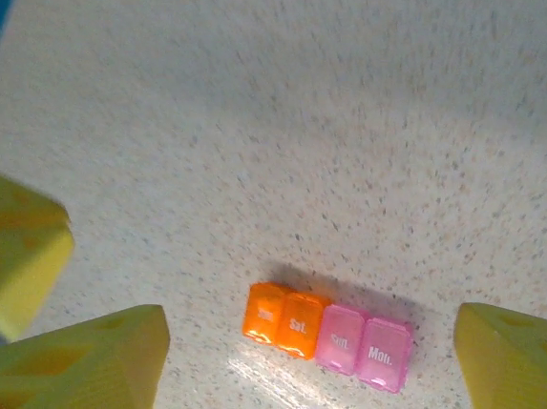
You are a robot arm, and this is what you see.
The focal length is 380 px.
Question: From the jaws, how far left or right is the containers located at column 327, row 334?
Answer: right 0.5 in

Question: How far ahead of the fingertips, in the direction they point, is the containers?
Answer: 4.2 in

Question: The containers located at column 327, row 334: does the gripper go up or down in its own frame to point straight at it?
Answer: down

